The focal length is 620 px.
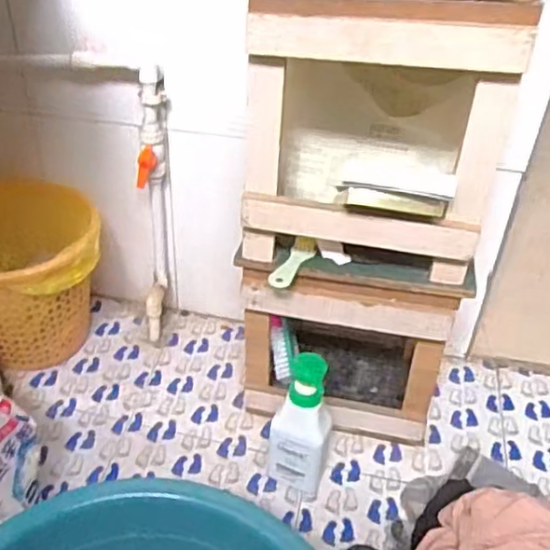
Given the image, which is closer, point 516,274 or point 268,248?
point 268,248

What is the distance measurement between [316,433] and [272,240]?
0.270m

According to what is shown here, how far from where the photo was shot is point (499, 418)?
1.078 meters

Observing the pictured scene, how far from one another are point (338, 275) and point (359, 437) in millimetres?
338

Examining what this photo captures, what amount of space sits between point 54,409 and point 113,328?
7.89 inches

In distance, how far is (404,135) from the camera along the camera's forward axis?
0.863 m

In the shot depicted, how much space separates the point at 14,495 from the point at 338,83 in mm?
695

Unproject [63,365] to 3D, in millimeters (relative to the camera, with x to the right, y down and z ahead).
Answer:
(-385, 164, 1099)

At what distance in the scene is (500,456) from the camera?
1025 mm

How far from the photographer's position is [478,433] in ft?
3.440

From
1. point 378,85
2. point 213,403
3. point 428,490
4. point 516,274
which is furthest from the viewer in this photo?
point 516,274

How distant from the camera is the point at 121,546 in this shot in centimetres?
74.9

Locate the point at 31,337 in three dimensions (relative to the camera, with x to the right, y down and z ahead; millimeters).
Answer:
(-413, 106, 1019)

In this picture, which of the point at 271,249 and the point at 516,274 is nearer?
the point at 271,249

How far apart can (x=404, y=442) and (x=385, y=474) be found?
0.186ft

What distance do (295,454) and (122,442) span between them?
0.291 meters

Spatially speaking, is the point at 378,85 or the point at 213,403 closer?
the point at 378,85

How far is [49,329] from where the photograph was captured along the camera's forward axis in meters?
1.026

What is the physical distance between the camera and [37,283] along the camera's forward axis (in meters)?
0.914

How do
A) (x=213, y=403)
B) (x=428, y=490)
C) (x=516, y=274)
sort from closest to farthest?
(x=428, y=490) → (x=213, y=403) → (x=516, y=274)

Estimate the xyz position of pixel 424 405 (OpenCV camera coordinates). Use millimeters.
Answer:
(221, 197, 972)

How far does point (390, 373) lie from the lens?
1137mm

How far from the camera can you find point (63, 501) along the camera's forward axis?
28.13 inches
